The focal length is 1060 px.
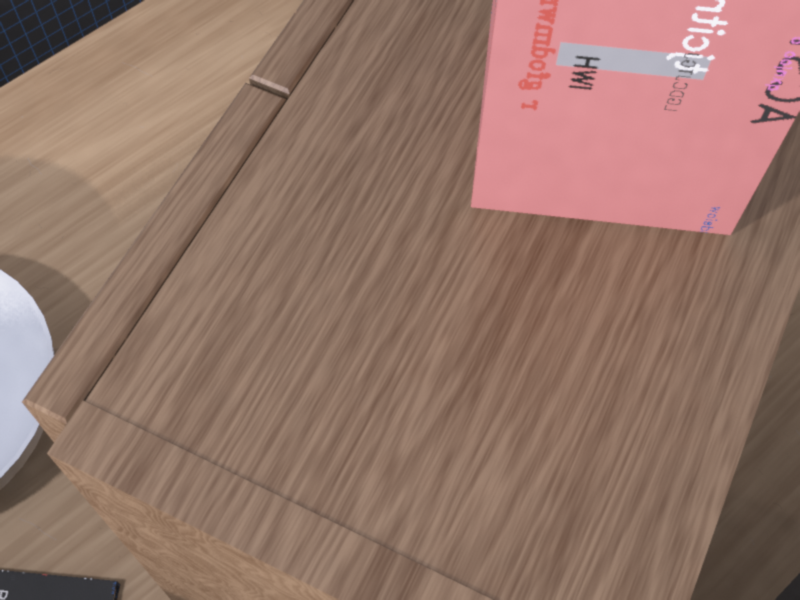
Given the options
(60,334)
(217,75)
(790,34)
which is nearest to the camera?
(790,34)

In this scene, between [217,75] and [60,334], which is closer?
[60,334]

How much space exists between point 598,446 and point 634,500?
0.052ft

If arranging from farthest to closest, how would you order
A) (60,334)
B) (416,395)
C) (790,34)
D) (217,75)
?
(217,75) → (60,334) → (416,395) → (790,34)

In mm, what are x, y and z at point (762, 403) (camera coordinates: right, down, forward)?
(260, 74, 761)

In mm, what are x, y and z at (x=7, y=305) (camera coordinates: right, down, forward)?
(-276, 4, 745)

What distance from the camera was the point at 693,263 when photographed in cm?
29.2

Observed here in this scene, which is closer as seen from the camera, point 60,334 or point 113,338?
point 113,338

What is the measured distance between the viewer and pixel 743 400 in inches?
10.75

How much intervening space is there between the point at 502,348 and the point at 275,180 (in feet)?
0.268

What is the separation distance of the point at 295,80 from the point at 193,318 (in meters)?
0.084

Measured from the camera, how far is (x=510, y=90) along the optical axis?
0.252 meters

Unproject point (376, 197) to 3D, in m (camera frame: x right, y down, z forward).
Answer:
(-0.007, -0.029, 0.301)

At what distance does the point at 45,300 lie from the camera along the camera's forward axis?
794 mm

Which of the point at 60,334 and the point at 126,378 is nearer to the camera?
the point at 126,378

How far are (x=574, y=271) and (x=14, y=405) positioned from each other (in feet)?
1.846

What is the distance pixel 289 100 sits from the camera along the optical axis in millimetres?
316

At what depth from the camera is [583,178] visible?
28.0 cm

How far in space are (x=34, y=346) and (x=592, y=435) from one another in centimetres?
55.9

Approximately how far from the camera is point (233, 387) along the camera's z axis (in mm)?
273

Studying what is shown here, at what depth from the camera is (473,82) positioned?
320mm

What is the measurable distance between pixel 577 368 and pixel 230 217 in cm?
10.4

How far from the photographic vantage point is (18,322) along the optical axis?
745mm
